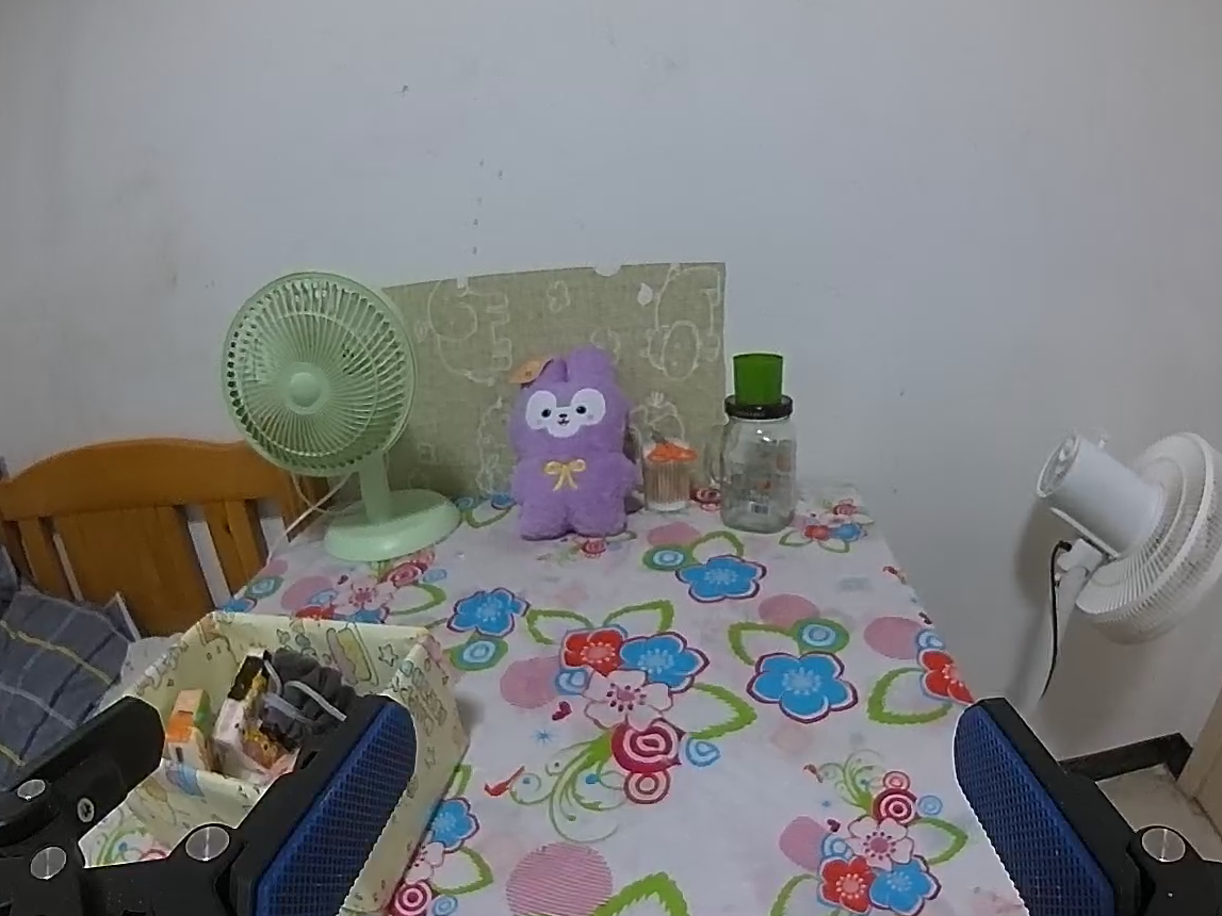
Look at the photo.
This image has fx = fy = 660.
Question: Turning the picture a quarter turn counterclockwise, is the green desk fan located at (x=318, y=364) then above or below the green lid? Return JSON.
Answer: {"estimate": "below"}

Question: If the camera image is displayed rotated a half-turn, which side, left or right, would the green desk fan located at (x=318, y=364) be on relative to the green lid? Return JSON.
Answer: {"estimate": "right"}

Question: Suppose the image were accidentally flipped horizontally. Would the white fan located at (x=1158, y=523) then show up to the right or left of the purple plush toy? Return JSON.
Answer: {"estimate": "left"}

Question: Which way would a fan aimed from the white fan located at (x=1158, y=523) at the purple plush toy push the air, left or right as seen by the camera? Return JSON.
Answer: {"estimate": "left"}

Question: If you index the photo as a matrix with rows counted from the top, does the green desk fan located at (x=318, y=364) sit in an earlier row than the white fan located at (x=1158, y=523)? Return JSON.
Answer: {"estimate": "yes"}

